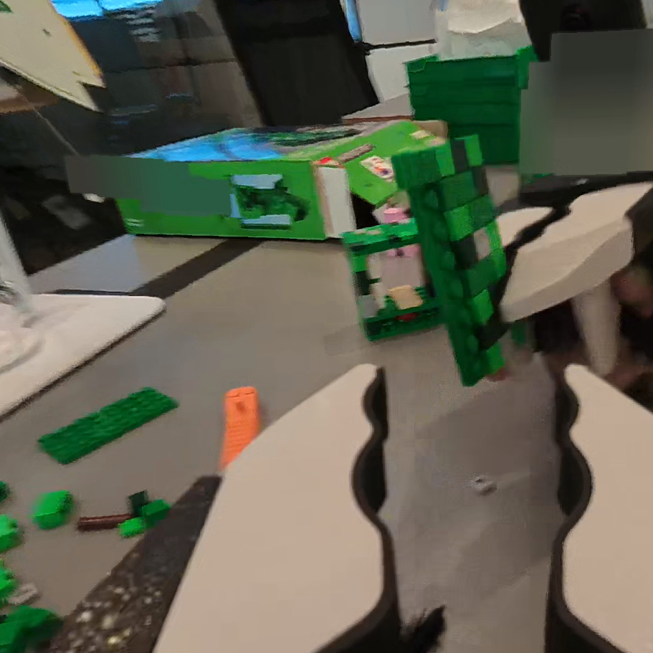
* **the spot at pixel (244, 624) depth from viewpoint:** 3 inches.
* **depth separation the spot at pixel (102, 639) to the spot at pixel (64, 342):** 16 inches.
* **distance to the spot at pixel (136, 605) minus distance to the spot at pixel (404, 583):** -5 inches.
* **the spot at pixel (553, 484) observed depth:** 9 inches.
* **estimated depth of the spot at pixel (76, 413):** 15 inches.
